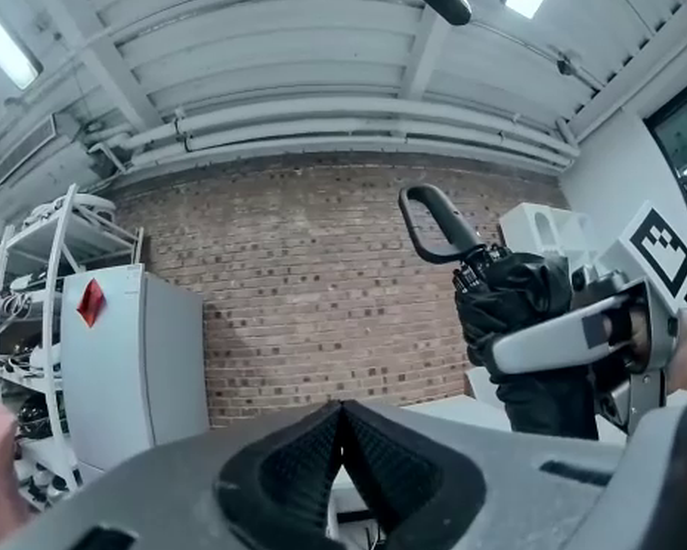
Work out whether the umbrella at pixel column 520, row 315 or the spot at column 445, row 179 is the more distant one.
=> the spot at column 445, row 179
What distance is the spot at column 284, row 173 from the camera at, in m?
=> approximately 1.49 m
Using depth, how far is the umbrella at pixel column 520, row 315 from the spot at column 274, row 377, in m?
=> approximately 1.27 m
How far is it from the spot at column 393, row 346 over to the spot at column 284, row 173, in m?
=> approximately 1.37 m
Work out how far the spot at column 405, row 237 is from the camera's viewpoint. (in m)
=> approximately 1.45 m
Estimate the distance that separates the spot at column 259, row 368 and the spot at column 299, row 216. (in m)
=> approximately 0.97 m
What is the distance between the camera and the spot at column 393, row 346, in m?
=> approximately 1.26 m
